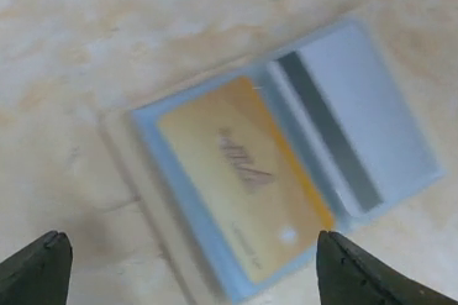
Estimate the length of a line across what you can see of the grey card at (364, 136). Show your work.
Actual size ≈ 9.4 cm
Endpoints: (310, 34), (399, 201)
Size in pixels = √((399 - 310)² + (201 - 34)²) = 189 px
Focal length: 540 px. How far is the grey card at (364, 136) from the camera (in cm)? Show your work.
Depth = focal length × actual size / size in pixels = 540 × 9.4 / 189 = 26.9 cm
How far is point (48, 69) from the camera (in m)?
0.24
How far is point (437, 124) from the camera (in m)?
0.29
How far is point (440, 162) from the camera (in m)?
0.29
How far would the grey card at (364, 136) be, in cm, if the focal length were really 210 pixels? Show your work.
Depth = focal length × actual size / size in pixels = 210 × 9.4 / 189 = 10.4 cm
